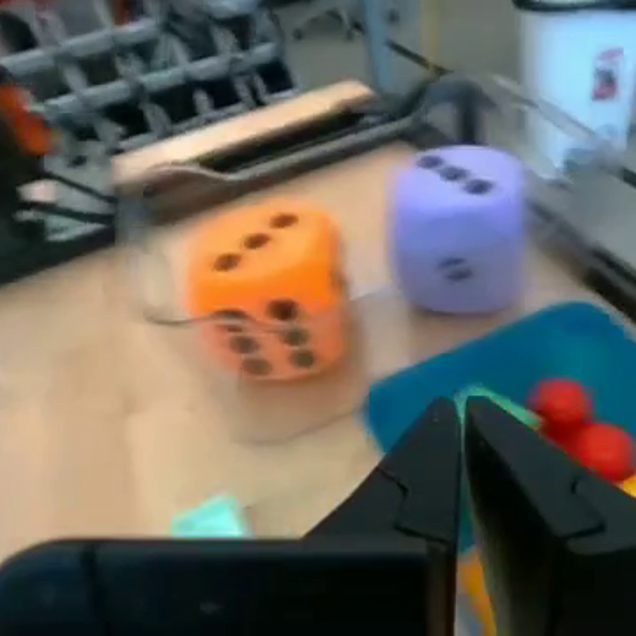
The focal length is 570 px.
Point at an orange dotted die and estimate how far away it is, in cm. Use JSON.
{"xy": [265, 292], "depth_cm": 29.7}
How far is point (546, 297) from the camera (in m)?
0.37
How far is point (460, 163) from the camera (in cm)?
35.0
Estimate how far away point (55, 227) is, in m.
0.48
